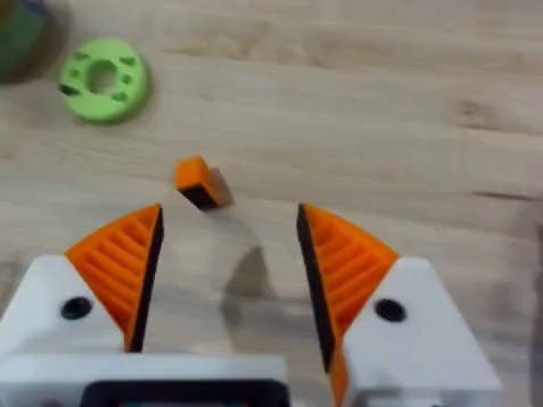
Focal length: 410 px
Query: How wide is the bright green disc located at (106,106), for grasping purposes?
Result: 9.0 centimeters
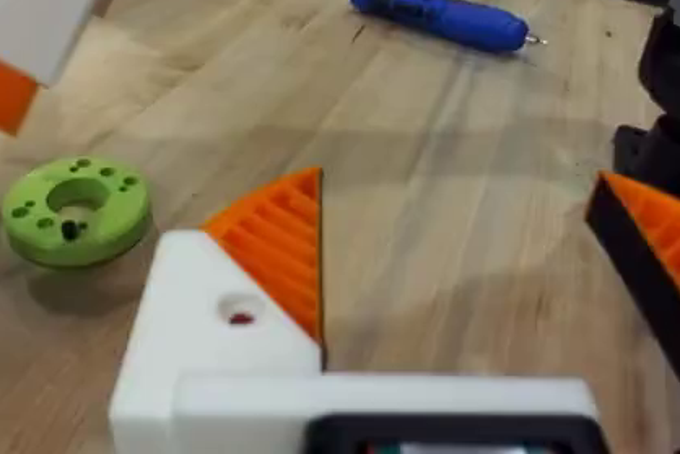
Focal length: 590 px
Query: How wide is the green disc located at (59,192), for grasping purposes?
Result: 8.6 centimeters
